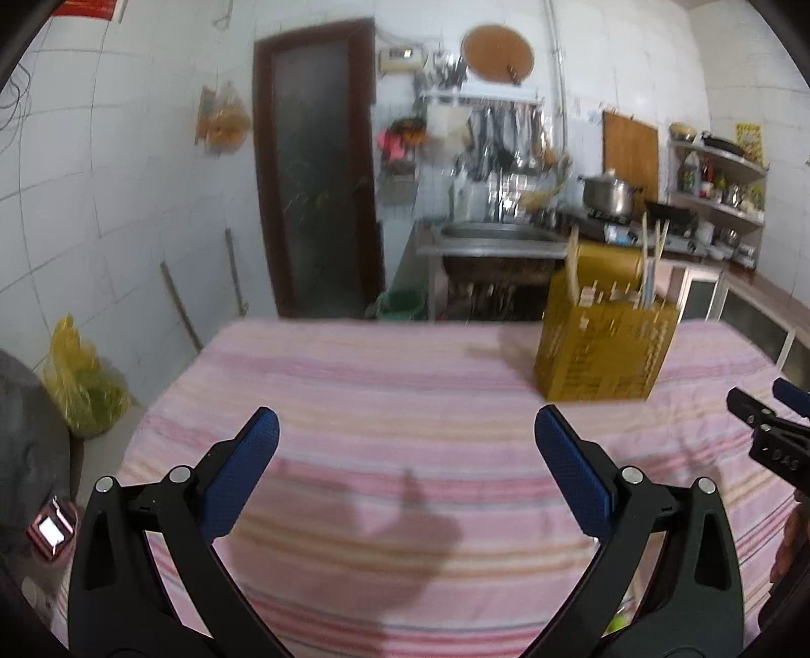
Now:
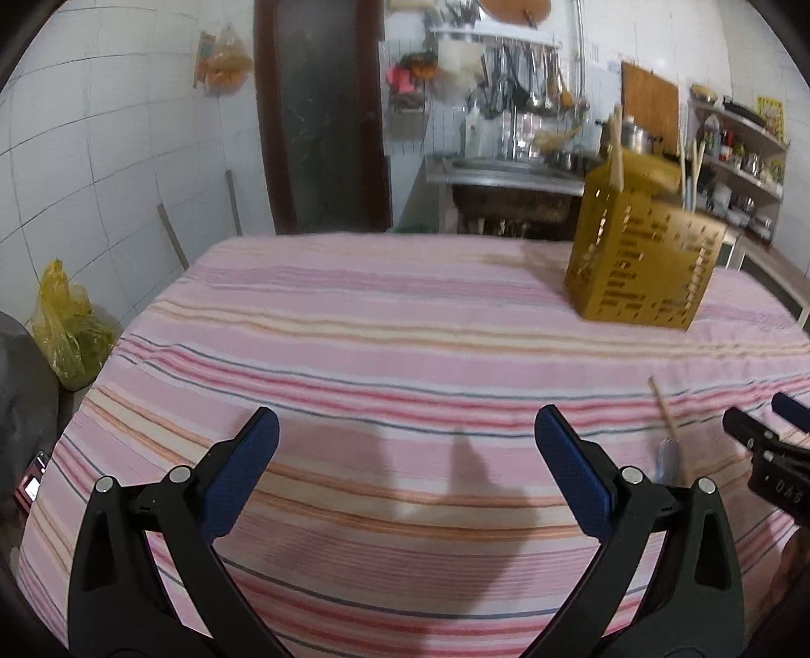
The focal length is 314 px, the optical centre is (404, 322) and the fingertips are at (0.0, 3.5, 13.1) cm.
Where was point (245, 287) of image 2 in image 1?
[259, 377]
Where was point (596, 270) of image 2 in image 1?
[556, 364]
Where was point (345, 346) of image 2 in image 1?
[346, 439]
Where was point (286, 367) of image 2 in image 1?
[299, 454]
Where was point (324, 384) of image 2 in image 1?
[328, 469]
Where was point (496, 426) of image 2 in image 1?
[466, 499]
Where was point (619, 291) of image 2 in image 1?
[579, 376]
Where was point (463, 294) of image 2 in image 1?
[444, 386]
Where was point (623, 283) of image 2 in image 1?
[582, 369]
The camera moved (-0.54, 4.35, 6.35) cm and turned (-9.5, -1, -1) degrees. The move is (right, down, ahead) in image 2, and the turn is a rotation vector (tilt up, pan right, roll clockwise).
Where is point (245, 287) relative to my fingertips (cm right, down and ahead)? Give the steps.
Same point in image 1: (259, 377)
Lens distortion: too large to triangulate
Estimated depth ≈ 31.3 cm
Right of the camera ≈ -17.6 cm
Down from the camera ≈ -3.8 cm
Offset = (right, down, depth) − fingertips = (-17.6, -3.8, 31.3) − (0.0, 3.5, 13.1) = (-17.6, -7.3, 18.2) cm
Would the fingertips close on that exact spot? no
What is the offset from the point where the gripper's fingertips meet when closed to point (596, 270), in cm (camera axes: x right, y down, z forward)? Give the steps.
Same point in image 1: (556, 364)
Lens distortion: too large to triangulate
Estimated depth ≈ 24.1 cm
Right of the camera ≈ 17.2 cm
Down from the camera ≈ -4.7 cm
Offset = (right, down, depth) − fingertips = (17.2, -4.7, 24.1) − (0.0, 3.5, 13.1) = (17.2, -8.2, 11.0) cm
Would the fingertips close on that exact spot? no
